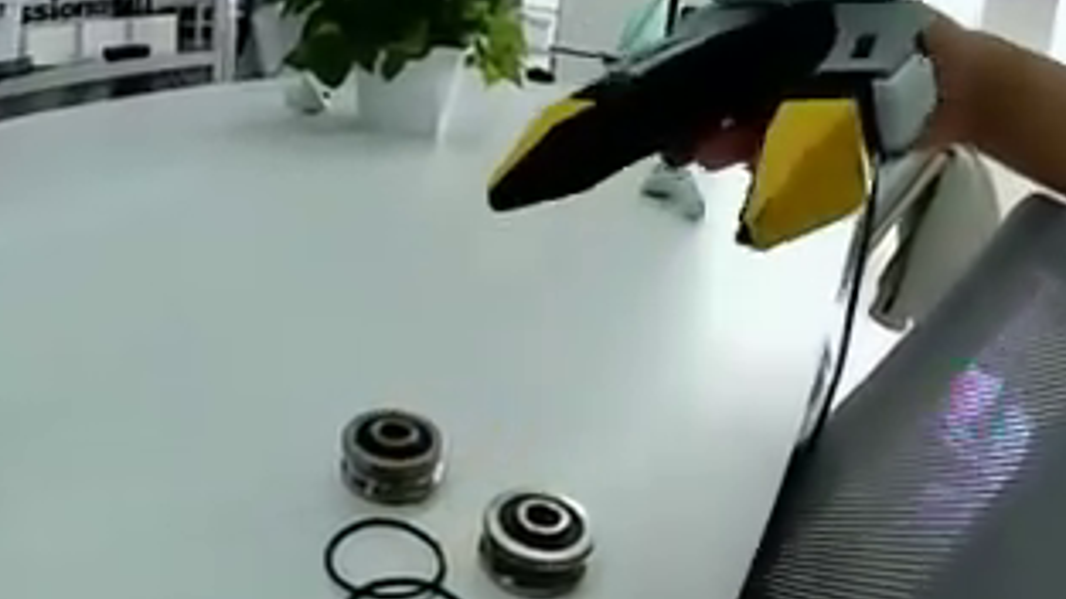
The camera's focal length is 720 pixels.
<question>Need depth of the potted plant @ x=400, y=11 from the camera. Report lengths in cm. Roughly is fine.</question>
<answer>about 81cm</answer>
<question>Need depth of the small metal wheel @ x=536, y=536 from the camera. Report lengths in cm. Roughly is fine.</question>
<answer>about 25cm</answer>
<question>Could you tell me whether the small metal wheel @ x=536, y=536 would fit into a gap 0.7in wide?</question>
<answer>no</answer>
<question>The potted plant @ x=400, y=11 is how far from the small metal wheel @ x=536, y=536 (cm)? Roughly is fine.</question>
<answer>about 78cm</answer>
